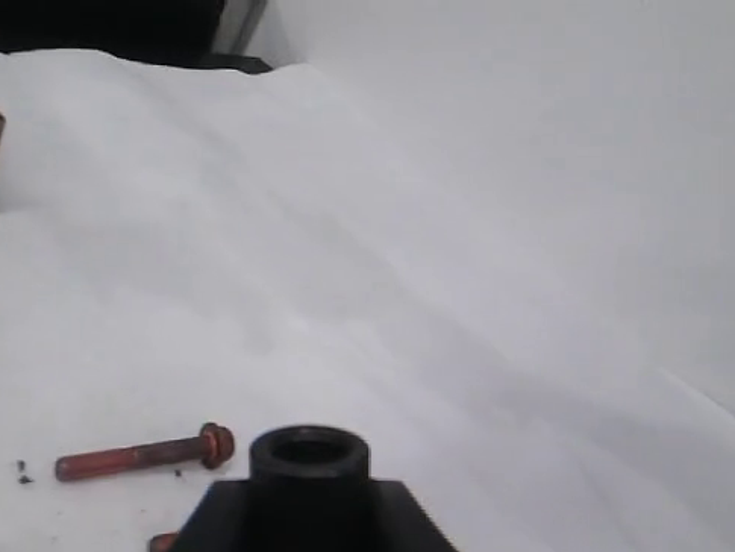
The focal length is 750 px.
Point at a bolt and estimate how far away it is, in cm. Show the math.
Position in the image: (212, 446)
Edge pixels: (60, 459), (233, 444)
Size in the image = √((233 − 60)² + (459 − 444)²) = 174 px
True size ≈ 7.1 cm
Distance = focal length × true size ÷ size in the image = 750 × 7.1 ÷ 174 = 30.6 cm
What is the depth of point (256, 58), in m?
0.804
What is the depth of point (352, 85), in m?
0.785
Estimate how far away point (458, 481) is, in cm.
39.1
